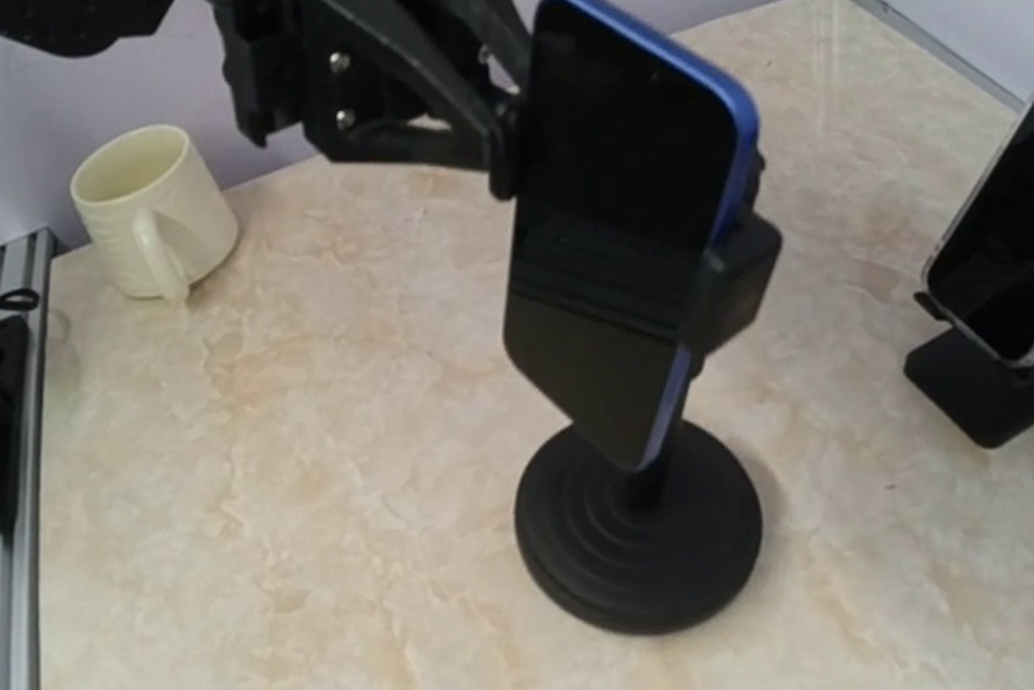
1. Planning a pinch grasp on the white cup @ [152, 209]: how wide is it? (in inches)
Something like 3.6 in.
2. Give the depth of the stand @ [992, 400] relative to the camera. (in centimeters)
Roughly 44.5 cm.
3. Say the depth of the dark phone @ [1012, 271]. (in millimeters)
About 405 mm from the camera.
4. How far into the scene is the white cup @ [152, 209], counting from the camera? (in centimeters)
It's about 59.7 cm away.
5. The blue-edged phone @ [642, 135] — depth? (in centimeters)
Its depth is about 22.8 cm.
